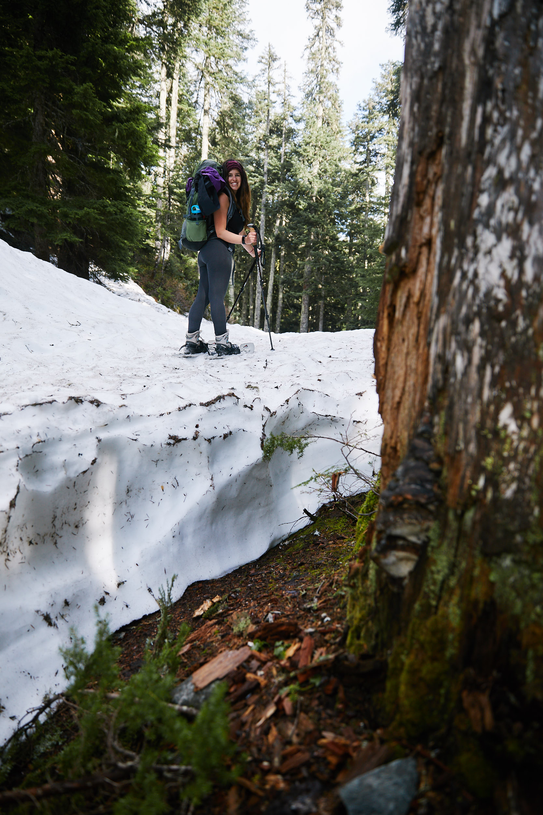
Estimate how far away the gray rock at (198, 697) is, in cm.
160.9
